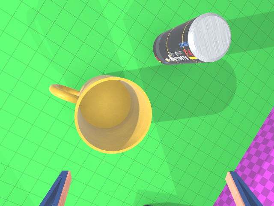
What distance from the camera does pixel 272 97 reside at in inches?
17.13

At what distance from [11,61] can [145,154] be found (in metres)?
0.254

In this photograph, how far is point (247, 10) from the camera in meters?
0.396

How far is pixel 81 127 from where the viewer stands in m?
0.266

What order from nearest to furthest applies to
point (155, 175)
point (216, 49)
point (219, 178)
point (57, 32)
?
point (216, 49)
point (57, 32)
point (155, 175)
point (219, 178)

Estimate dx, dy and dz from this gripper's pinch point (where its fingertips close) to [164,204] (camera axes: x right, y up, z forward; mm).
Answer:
(43, -147, 286)

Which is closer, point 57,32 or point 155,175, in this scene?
point 57,32

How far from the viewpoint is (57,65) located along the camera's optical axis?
1.101 feet

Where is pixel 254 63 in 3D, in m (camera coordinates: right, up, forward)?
(0.220, 0.074, 0.415)

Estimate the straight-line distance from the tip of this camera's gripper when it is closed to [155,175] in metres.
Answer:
0.289

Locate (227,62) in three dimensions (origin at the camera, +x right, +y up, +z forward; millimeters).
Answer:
(164, 72, 402)

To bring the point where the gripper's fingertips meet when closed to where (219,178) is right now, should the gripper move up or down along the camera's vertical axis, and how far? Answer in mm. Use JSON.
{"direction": "down", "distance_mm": 106}

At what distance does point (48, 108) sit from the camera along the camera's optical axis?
34.1 cm

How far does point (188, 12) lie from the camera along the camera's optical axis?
37.1 cm

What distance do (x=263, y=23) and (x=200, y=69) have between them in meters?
0.149

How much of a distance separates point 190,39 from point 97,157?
9.47 inches

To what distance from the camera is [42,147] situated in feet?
1.140

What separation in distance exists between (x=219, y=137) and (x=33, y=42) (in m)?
0.355

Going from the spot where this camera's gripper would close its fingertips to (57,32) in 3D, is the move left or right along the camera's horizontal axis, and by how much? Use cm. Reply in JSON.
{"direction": "left", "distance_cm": 12.5}

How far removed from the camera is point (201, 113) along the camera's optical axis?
0.403 meters

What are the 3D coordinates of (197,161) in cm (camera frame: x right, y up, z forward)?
(11.2, -10.9, 41.6)

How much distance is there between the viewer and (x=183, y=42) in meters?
0.254

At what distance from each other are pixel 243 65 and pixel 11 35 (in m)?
0.387

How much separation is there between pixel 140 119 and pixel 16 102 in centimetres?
18.7

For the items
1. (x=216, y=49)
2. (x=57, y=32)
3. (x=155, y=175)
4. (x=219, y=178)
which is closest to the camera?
(x=216, y=49)

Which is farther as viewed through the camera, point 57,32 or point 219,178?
point 219,178
